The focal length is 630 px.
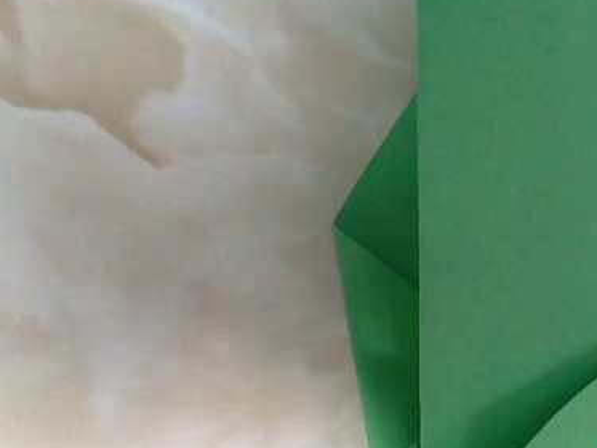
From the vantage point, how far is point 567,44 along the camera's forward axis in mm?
132

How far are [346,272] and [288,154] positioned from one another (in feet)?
0.09

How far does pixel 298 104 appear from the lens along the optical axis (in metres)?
0.14

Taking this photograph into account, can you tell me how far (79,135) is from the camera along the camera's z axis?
12.9 cm

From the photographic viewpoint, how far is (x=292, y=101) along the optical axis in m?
0.14

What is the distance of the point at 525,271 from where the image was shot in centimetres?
13.5

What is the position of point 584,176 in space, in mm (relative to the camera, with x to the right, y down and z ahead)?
(66, -11, 141)

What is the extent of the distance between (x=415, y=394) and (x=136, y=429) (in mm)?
62

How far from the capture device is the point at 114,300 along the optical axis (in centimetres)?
13.1

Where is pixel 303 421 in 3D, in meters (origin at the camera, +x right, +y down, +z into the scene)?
(0.001, 0.045, 0.141)

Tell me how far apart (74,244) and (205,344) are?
33 millimetres

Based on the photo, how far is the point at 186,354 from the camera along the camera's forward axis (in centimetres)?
13.5

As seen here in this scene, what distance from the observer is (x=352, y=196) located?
14.0 centimetres

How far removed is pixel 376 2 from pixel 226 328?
3.05 inches

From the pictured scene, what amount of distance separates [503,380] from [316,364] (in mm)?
42

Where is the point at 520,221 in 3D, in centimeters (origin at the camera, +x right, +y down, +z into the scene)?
(4.8, -0.1, 13.3)

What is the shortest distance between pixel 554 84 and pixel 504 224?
0.03 m

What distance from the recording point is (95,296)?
0.428 feet
